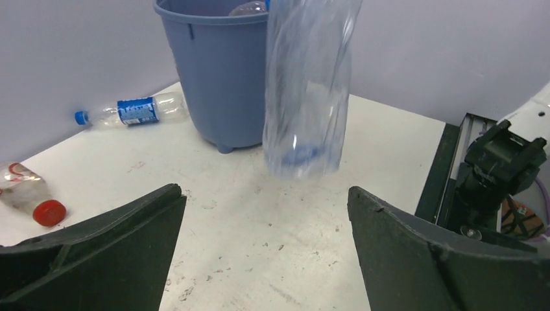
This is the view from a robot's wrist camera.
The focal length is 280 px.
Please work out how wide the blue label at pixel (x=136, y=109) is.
approximately 7.4cm
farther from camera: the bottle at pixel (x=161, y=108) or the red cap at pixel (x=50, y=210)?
the bottle
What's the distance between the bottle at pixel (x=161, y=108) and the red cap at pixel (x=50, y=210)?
approximately 30.4cm
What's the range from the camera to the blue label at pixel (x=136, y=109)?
approximately 62.3cm
